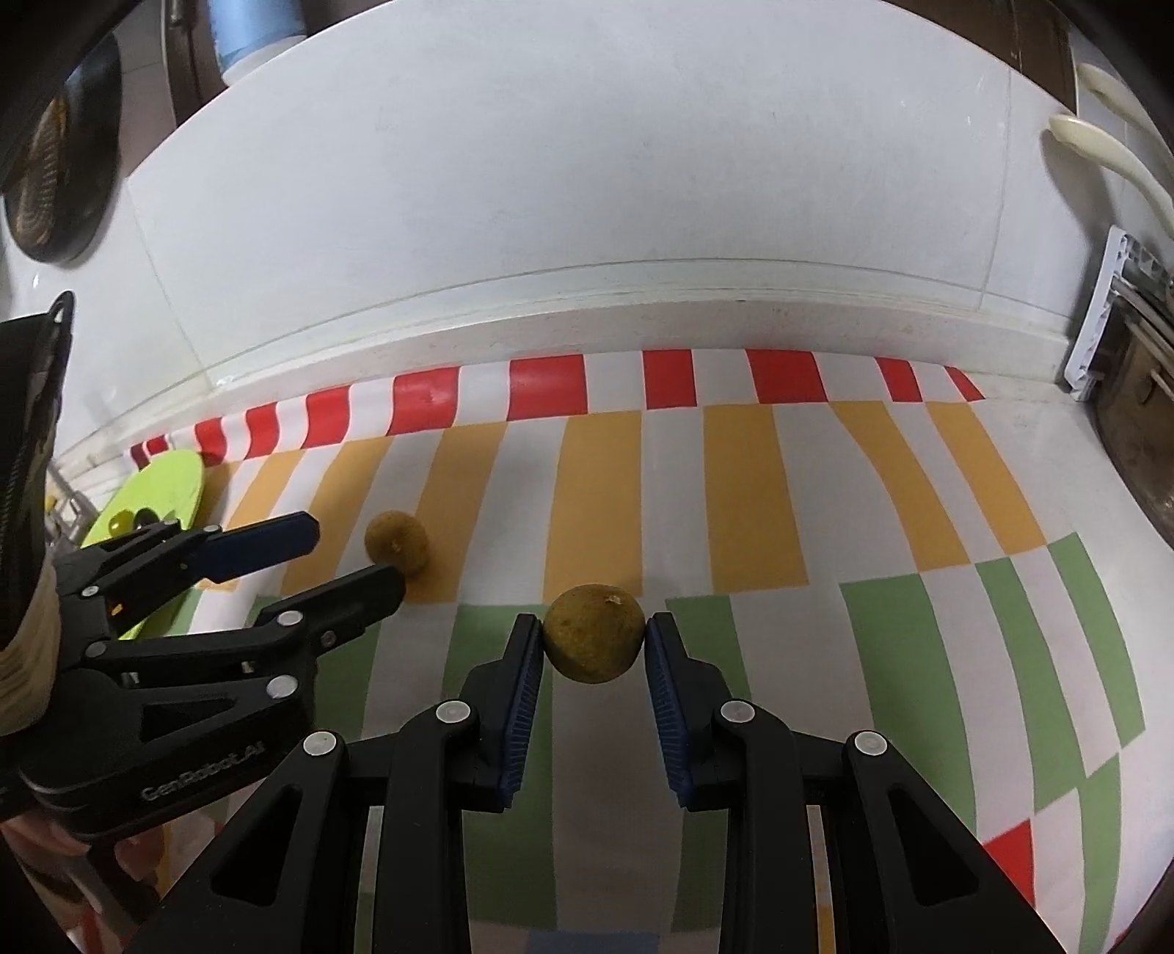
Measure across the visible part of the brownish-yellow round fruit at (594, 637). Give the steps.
True size ≈ 2.6 cm
Edge pixels: (594, 583), (594, 684)
Apparent size = 684 - 583 = 101 px
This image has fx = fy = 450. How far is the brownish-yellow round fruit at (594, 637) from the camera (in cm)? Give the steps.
Depth = focal length * true size / apparent size = 450 * 2.6 / 101 = 11.6 cm
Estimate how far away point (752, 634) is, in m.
0.144
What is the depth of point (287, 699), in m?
0.069
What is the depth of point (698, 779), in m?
0.066
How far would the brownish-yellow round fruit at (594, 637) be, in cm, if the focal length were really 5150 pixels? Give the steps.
Depth = focal length * true size / apparent size = 5150 * 2.6 / 101 = 132.6 cm
